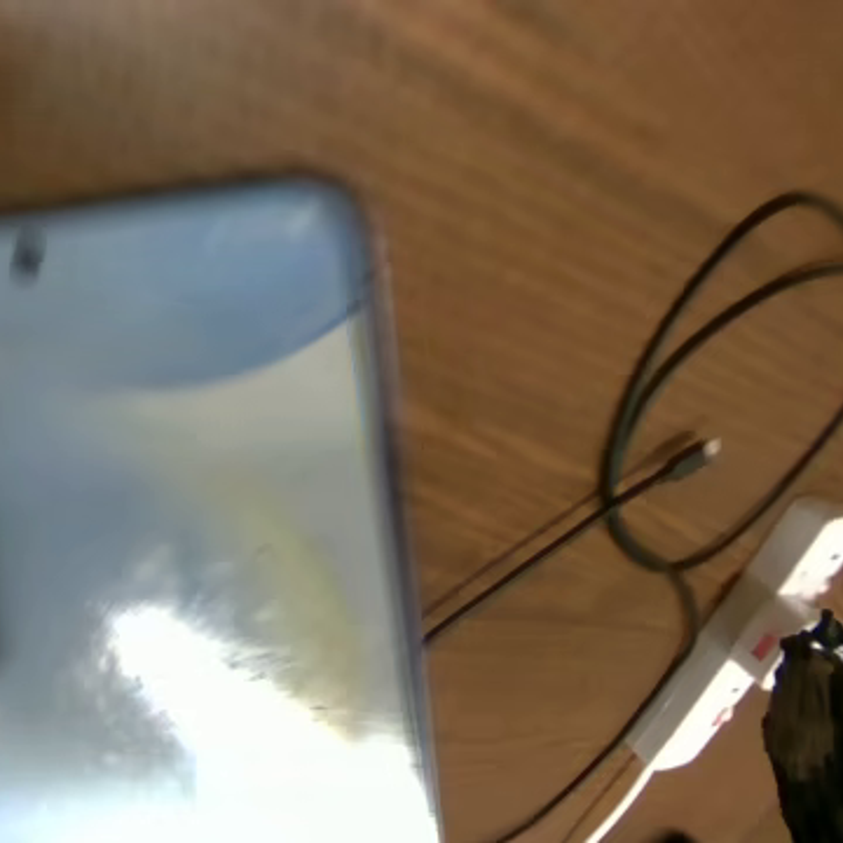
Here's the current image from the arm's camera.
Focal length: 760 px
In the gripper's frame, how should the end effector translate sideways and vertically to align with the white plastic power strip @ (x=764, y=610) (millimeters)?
245 millimeters to the right, 222 millimeters down
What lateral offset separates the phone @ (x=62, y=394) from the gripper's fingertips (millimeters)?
78 millimeters to the left
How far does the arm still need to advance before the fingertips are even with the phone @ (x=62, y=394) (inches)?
about 4.7 inches
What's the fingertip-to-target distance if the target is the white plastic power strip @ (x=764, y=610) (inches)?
about 17.1 inches
